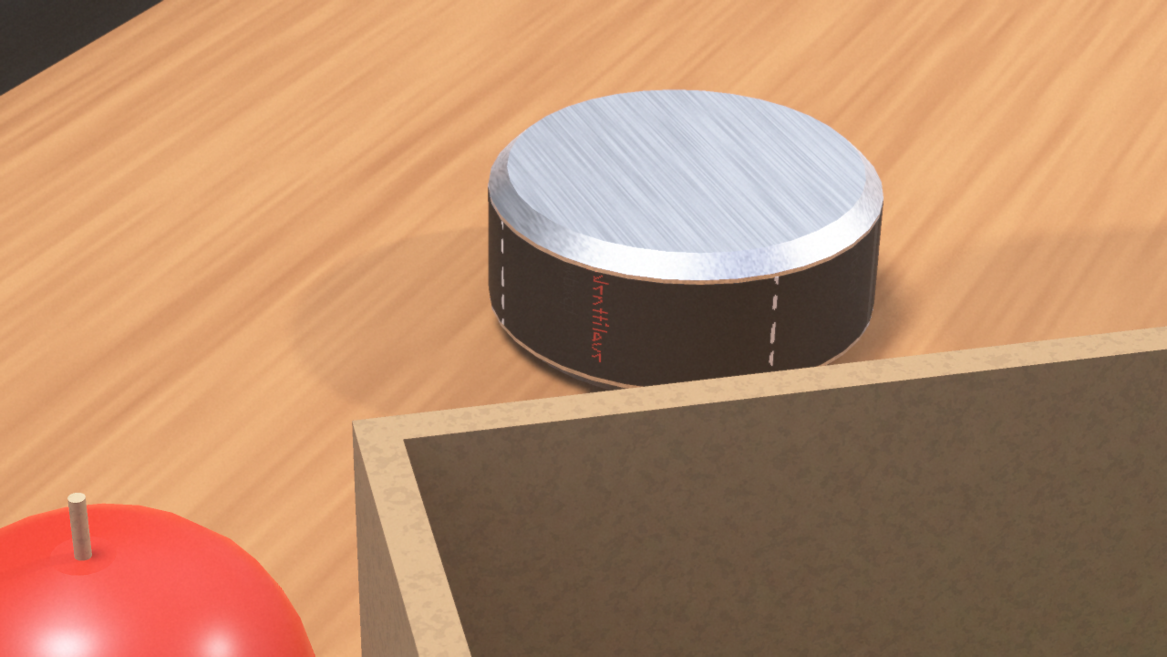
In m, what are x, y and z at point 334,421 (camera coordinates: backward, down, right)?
(-0.482, 0.019, -0.051)

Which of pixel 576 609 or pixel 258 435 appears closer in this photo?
pixel 576 609

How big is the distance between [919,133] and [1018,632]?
0.318 meters

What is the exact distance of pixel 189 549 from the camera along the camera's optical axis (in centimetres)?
34.5

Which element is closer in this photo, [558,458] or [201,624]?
[558,458]

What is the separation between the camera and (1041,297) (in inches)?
20.89

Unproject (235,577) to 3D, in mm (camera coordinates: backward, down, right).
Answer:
(-346, 36, -51)

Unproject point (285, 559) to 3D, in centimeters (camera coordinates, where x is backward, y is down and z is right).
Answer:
(-44.1, 4.3, -5.6)

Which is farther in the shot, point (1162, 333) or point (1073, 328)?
point (1073, 328)

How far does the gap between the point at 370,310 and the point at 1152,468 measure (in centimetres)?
26.1

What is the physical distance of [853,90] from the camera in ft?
2.043

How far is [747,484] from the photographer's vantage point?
0.901ft

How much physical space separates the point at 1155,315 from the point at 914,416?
0.867 feet

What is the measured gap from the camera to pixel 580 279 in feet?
1.572

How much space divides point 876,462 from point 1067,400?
0.024 metres

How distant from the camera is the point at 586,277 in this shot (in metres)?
0.478

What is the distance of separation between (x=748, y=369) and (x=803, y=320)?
1.5cm

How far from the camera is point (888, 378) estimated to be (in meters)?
0.273

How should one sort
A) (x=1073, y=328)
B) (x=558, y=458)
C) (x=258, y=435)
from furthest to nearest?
(x=1073, y=328), (x=258, y=435), (x=558, y=458)

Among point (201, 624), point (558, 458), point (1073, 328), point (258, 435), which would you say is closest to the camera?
point (558, 458)

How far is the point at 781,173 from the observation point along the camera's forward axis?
0.504m

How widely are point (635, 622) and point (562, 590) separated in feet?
0.036

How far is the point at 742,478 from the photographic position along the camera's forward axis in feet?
0.900
